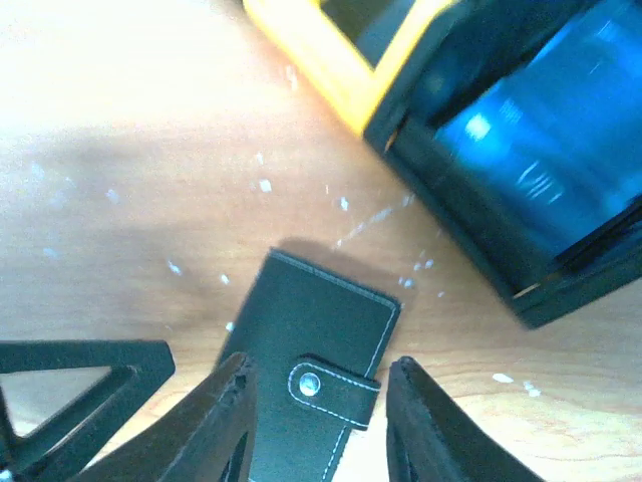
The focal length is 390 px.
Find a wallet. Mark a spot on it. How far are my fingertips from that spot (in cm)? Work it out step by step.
Where the fingertips would meet: pixel (326, 373), depth ≈ 9.6 cm
Wallet: pixel (315, 330), depth ≈ 19.1 cm
Ahead = object depth - fingertip depth = 19.1 - 9.6 = 9.5 cm
Right of the fingertips ≈ -0.4 cm
Down from the fingertips ≈ 1.2 cm
Distance = √(ahead² + right² + down²) = √(9.5² + (-0.4)² + 1.2²) = 9.6 cm
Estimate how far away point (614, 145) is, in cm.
19.4
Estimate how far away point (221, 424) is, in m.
0.067
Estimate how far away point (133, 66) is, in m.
0.281
